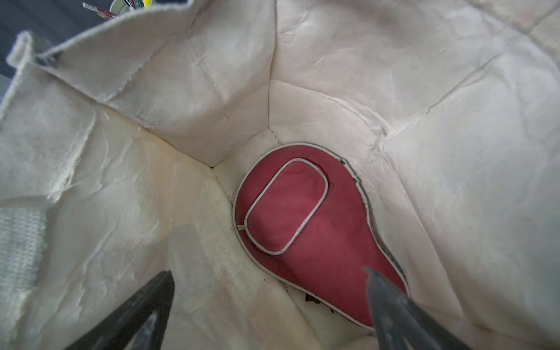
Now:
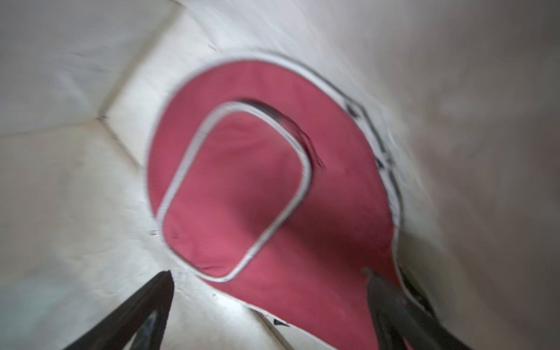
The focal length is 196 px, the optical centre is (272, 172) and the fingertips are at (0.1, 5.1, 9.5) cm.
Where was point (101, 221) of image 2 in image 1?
[209, 216]
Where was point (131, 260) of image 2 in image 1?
[220, 243]
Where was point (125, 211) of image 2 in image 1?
[219, 216]
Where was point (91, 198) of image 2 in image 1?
[206, 203]
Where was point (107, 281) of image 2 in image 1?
[210, 249]
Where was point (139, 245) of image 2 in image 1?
[224, 236]
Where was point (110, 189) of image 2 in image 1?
[213, 202]
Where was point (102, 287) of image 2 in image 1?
[209, 251]
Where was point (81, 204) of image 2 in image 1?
[202, 203]
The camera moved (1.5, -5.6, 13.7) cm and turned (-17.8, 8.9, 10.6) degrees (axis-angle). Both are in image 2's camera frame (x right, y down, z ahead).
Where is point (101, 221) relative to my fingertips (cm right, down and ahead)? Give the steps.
In image 1: (209, 216)
Lens distortion: small
With the camera's turn undone = (209, 216) rotated by (17.8, -8.9, -10.6) degrees = (180, 169)
Disparity in x = 180 − 101 = 79 px
Pixels from centre = 180 − 272 = -92 px
Depth = (focal length × move right − pixels from centre × move ahead) ÷ disparity = (196 × 1.5 − (-92) × 13.7) ÷ 79 = (294 − (-1260.4)) ÷ 79 = 1554.4 ÷ 79 = 19.7 cm
Right of the camera ≈ -17.1 cm
Down from the camera ≈ 4.6 cm
From the fingertips = (right, down, depth) − fingertips = (-17.1, 4.6, 19.7) − (0.1, 5.1, 9.5) = (-17.2, -0.5, 10.2) cm
Between the fingers? no
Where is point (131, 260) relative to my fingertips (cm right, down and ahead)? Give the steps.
In image 1: (220, 243)
Lens distortion: small
With the camera's turn undone = (220, 243) rotated by (17.8, -8.9, -10.6) degrees = (199, 192)
Disparity in x = 199 − 131 = 68 px
Pixels from centre = 199 − 272 = -73 px
Depth = (focal length × move right − pixels from centre × move ahead) ÷ disparity = (196 × 1.5 − (-73) × 13.7) ÷ 68 = (294 − (-1000.1)) ÷ 68 = 1294.1 ÷ 68 = 19.0 cm
Right of the camera ≈ -13.6 cm
Down from the camera ≈ 8.0 cm
From the fingertips = (right, down, depth) − fingertips = (-13.6, 8.0, 19.0) − (0.1, 5.1, 9.5) = (-13.7, 2.9, 9.5) cm
Between the fingers? no
